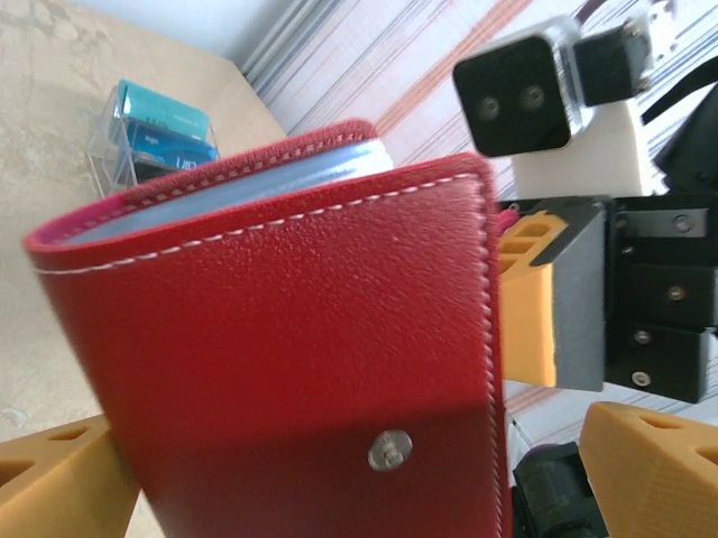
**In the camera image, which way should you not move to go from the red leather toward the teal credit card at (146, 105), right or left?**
Right

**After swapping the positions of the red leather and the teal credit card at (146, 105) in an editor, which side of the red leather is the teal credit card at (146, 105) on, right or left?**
Right

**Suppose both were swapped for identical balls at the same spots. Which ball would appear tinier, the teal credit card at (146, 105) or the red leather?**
The teal credit card

